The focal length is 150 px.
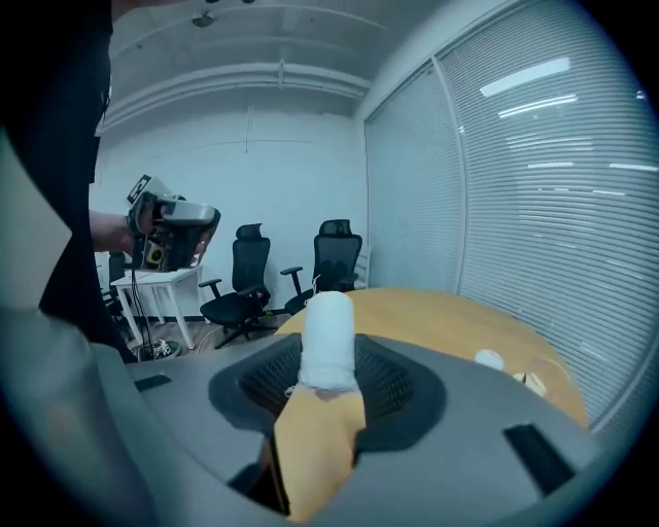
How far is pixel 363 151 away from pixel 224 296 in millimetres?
2220

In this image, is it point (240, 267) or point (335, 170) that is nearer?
point (240, 267)

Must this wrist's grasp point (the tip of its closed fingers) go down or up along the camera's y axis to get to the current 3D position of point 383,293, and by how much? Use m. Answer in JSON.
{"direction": "down", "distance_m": 0.130}

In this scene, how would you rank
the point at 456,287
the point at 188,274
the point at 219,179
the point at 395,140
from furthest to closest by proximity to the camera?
the point at 219,179, the point at 188,274, the point at 395,140, the point at 456,287

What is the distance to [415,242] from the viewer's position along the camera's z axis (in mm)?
1119

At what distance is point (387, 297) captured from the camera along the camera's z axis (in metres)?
0.73

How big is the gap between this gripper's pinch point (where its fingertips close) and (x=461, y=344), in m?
0.54

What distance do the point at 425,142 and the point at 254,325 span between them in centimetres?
230.0

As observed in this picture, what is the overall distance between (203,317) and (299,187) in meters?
2.02

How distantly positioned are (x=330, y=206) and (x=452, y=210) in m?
1.30

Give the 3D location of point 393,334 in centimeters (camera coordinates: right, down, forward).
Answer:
(21.1, 24.8, 46.2)

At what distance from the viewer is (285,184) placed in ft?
5.34

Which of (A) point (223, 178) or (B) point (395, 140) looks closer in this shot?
(B) point (395, 140)

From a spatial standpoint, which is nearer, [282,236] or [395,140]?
[395,140]

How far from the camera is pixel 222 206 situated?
4.905ft

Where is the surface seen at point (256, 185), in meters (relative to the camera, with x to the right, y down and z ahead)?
(-0.824, -0.826, 1.554)

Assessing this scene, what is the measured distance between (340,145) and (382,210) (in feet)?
3.37

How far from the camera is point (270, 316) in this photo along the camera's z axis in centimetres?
186.9

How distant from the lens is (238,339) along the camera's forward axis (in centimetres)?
137.0

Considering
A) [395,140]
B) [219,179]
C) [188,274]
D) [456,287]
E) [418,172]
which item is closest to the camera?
[456,287]

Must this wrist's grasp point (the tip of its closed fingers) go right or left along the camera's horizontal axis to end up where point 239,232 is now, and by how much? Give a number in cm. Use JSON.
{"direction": "left", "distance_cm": 94.2}

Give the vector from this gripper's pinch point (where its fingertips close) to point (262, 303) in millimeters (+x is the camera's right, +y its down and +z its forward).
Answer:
(-639, 365, 1264)

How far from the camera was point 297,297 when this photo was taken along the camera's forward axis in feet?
4.57

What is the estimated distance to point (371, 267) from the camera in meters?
1.80

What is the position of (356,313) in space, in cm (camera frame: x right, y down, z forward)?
(10.8, 22.1, 60.6)

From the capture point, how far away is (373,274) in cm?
177.3

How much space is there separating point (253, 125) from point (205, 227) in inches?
82.81
